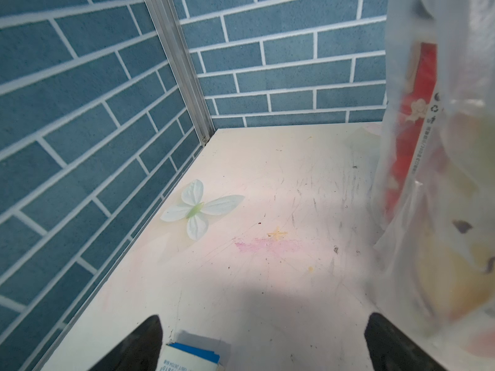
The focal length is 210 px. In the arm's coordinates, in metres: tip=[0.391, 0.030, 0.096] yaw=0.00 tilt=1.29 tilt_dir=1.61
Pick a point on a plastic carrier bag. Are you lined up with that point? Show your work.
Plastic carrier bag: at (469, 189)
Going straight down, the gripper lands at: (280, 363)
Offset right in the image ~ 0.090 m
Offset up in the image ~ 0.028 m
Image right, in the arm's axes = (cos(yaw), sin(yaw)) = (cos(0.00), sin(0.00)) = (1.000, 0.000)
Image up, in the arm's axes = (-sin(yaw), cos(yaw)) = (0.000, 1.000)
Move = offset right * image right + offset up * image up = 0.090 * (1.000, 0.000) + 0.028 * (0.000, 1.000) = (0.090, 0.028) m
Goal = tip + move = (0.391, 0.030) + (0.090, 0.028) = (0.481, 0.058) m
Length of the move = sqrt(0.090**2 + 0.028**2) = 0.094 m
Lined up (within 0.02 m)? 0.094 >= 0.02, so no
